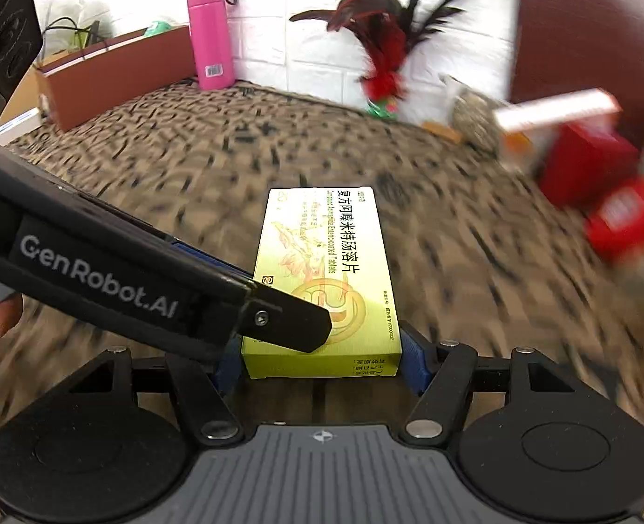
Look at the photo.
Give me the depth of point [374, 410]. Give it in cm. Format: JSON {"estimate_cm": 13.5}
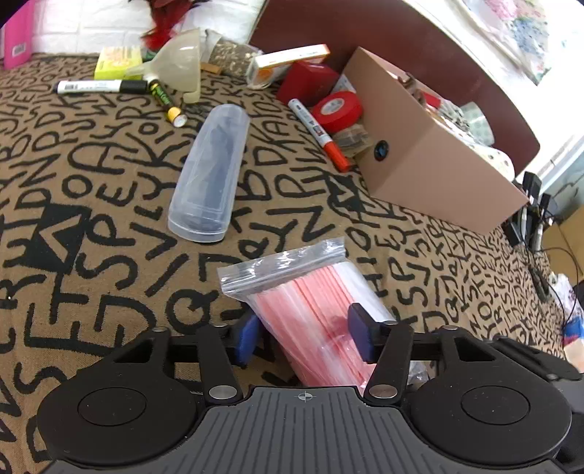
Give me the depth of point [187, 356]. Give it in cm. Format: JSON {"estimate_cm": 8.9}
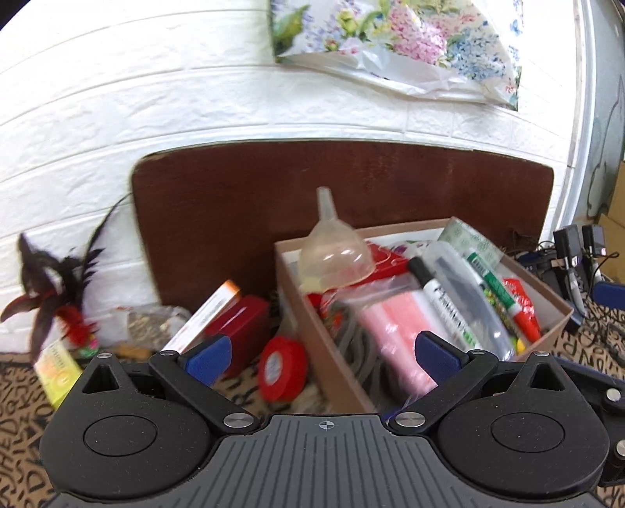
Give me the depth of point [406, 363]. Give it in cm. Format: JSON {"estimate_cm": 22.0}
